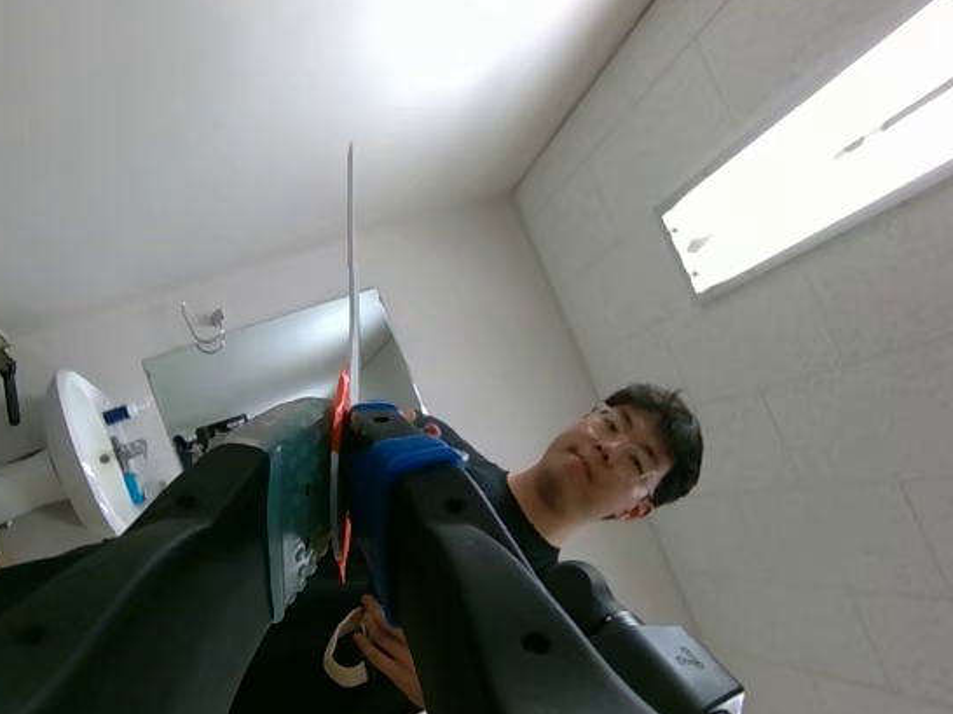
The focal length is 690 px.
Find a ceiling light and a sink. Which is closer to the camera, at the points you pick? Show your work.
Ceiling light: pixel (814, 168), depth ≈ 161.5 cm
Sink: pixel (81, 447), depth ≈ 211.3 cm
Comparison: 161.5 < 211.3
Closer to the camera: ceiling light
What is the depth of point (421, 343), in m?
2.706
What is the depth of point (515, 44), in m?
1.750
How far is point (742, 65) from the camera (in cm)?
166.1
